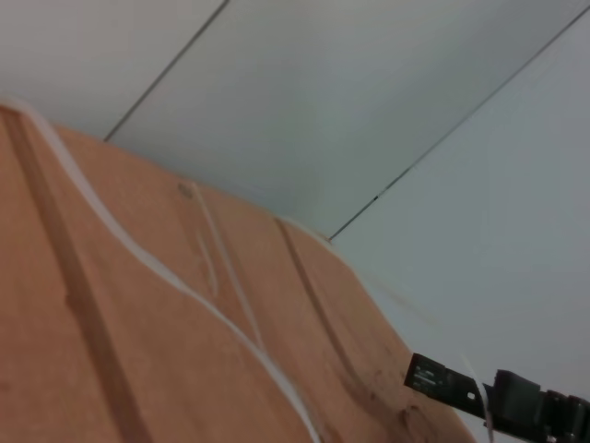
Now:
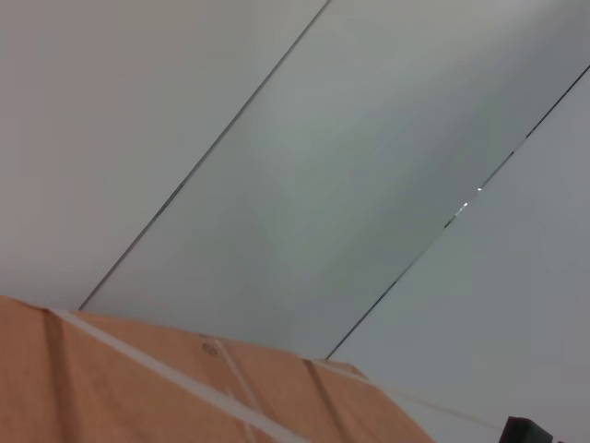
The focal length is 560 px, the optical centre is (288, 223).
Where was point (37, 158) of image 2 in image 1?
out of view
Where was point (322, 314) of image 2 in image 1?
[357, 166]
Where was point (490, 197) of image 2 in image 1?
[554, 55]
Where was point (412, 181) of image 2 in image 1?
[473, 26]
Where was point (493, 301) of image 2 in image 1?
[539, 164]
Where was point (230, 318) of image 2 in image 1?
[263, 159]
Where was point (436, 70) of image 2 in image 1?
out of view
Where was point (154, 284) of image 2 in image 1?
[190, 111]
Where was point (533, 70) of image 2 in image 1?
out of view
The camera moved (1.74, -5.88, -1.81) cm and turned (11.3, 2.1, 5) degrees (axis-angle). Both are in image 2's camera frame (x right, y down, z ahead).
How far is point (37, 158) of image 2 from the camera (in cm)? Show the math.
Match in image 1: out of view, so can't triangulate
Depth ~ 52.6 cm
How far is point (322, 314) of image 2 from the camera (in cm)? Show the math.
Match in image 1: (357, 166)
Lens distortion: small
Without the rotation = (357, 166) rotated by (-11.3, -2.1, -5) degrees = (336, 272)
Shift in y = 272 - 314 = -42 px
Pixels from centre = 272 - 223 = 49 px
Depth = (focal length * move down - pixels from centre * move ahead) / shift = (560 * (-5.88) - 49 * (-1.81)) / (-42) = (-3292.8 - (-88.69)) / (-42) = -3204.11 / (-42) = 76.3 cm
